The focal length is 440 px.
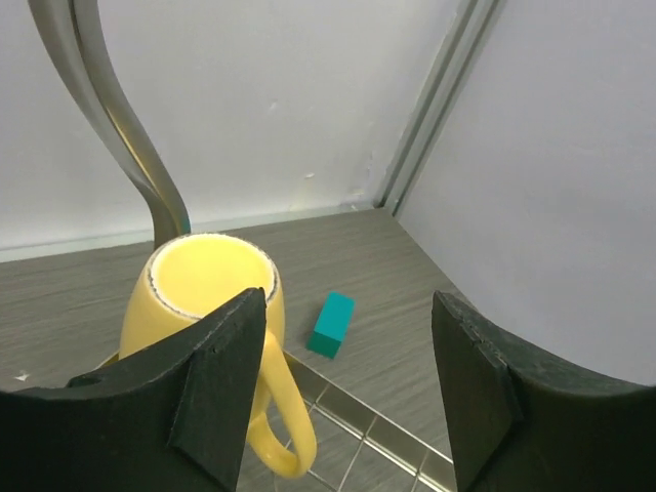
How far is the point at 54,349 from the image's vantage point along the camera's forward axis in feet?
1.027

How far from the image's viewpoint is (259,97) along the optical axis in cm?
41.1

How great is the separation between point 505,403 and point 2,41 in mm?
357

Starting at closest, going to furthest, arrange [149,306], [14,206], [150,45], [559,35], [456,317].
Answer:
[456,317] → [149,306] → [150,45] → [14,206] → [559,35]

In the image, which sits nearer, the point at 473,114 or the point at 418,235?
the point at 473,114

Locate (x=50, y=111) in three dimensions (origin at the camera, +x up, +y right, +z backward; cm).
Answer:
(9.8, -20.0, -33.2)

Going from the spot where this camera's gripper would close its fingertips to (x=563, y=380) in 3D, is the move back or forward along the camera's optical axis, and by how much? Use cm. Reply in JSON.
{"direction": "back", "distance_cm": 7.9}

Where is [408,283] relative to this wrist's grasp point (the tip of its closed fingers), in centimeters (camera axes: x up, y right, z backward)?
(-2.2, 8.0, -32.4)

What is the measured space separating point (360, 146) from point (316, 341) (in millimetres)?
257

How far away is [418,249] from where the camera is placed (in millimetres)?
525

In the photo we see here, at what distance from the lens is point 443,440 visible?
34.2 cm

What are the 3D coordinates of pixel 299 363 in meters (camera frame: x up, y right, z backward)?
(-0.072, -0.017, -0.271)

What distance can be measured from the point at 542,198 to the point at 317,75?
10.07 inches

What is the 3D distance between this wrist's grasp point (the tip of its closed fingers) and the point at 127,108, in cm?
10.4

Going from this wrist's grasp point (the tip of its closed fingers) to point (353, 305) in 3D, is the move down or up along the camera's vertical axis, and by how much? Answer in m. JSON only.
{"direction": "down", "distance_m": 0.034}

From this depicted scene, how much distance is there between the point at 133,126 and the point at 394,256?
1.211 feet

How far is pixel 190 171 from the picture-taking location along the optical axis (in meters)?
0.425

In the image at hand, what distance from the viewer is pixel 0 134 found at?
0.325 metres

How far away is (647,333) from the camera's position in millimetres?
370

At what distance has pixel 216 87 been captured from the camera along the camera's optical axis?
1.260ft

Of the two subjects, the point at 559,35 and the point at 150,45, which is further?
the point at 559,35

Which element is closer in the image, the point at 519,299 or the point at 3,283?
the point at 3,283

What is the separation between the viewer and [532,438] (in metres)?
0.065

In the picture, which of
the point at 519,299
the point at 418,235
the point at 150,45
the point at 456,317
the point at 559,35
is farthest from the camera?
the point at 418,235

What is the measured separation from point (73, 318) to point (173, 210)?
0.579 feet

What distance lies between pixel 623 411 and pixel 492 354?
45mm

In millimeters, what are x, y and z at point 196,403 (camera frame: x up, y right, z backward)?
(-30, -25, -86)
